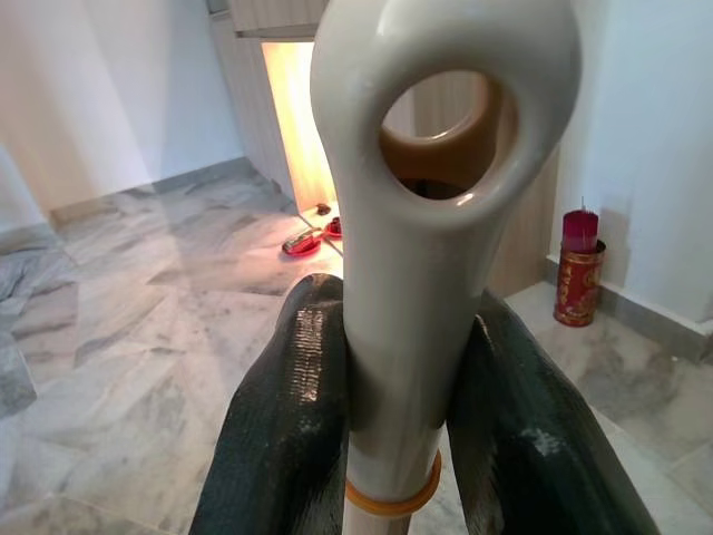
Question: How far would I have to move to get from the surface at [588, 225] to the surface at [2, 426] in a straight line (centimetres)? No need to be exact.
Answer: About 157 centimetres, straight-line.

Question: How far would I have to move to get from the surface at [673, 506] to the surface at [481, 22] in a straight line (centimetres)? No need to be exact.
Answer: About 105 centimetres, straight-line.

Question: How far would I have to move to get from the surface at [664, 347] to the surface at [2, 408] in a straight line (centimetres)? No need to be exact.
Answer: About 174 centimetres, straight-line.

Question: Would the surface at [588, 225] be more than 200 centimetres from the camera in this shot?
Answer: No

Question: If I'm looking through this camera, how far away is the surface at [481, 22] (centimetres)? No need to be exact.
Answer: Roughly 6 centimetres.

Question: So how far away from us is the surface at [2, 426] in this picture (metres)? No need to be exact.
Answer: The camera is 1.19 metres from the surface at [2, 426].

